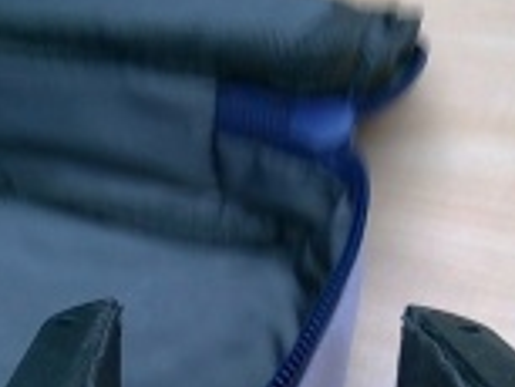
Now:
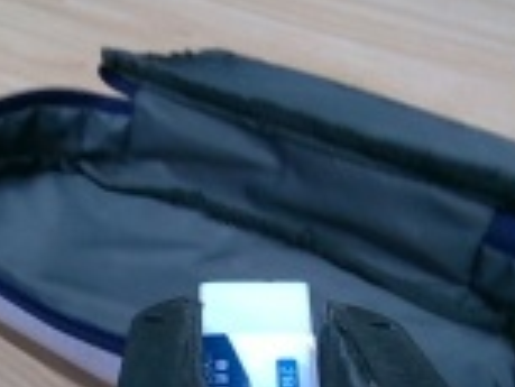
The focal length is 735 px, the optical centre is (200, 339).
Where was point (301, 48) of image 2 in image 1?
out of view
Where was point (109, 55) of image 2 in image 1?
out of view
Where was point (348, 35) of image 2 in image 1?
out of view
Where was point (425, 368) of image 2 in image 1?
on the gripper
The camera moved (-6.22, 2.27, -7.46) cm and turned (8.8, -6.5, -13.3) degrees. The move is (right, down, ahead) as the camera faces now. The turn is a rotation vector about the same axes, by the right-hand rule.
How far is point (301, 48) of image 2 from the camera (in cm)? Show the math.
Match in image 1: out of view, so can't triangulate
Depth ≈ 40.0 cm
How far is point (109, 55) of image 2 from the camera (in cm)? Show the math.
Match in image 1: out of view, so can't triangulate
Depth ≈ 30.5 cm
